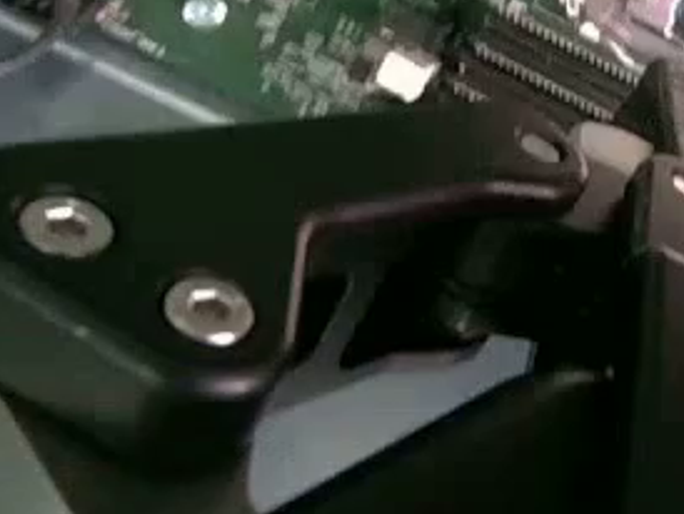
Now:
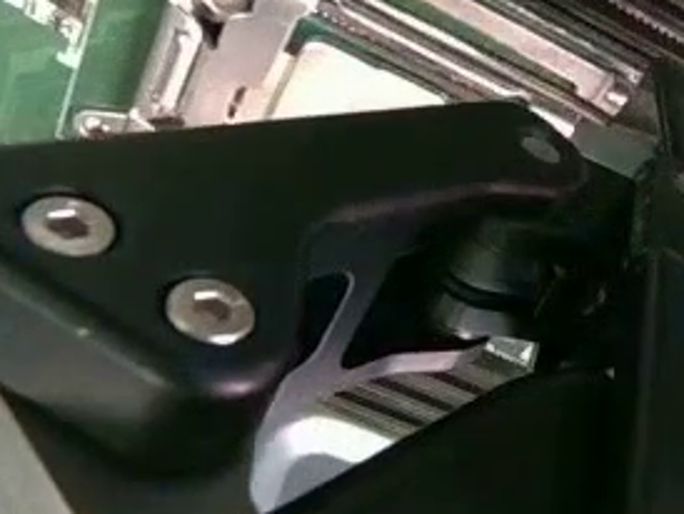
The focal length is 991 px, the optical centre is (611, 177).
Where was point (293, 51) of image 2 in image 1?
out of view
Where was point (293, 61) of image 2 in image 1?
out of view
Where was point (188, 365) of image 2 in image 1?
on the gripper
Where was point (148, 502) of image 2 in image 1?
on the gripper
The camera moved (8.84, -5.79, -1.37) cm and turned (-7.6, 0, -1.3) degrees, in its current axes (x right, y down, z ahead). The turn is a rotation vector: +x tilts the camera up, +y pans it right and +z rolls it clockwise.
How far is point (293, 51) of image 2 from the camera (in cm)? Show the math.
Match in image 1: out of view, so can't triangulate
Estimated depth ≈ 16.8 cm
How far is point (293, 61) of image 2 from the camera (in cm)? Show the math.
Match in image 1: out of view, so can't triangulate
Estimated depth ≈ 16.9 cm
